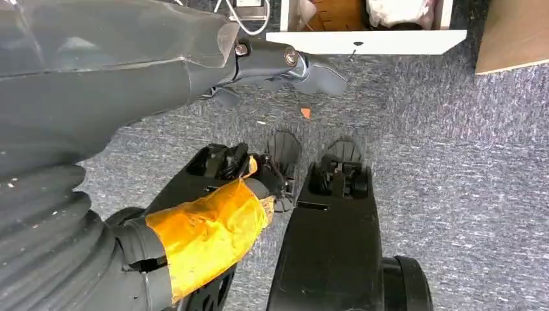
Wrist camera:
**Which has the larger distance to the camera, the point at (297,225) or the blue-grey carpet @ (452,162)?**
blue-grey carpet @ (452,162)

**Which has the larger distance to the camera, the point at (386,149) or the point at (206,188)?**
point at (386,149)

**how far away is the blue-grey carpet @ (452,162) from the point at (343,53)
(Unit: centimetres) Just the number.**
40.3

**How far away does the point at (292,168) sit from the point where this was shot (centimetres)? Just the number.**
82.0

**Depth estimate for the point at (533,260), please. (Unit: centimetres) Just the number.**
72.0

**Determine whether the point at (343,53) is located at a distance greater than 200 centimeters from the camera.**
nope

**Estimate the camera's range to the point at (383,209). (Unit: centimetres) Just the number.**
78.5

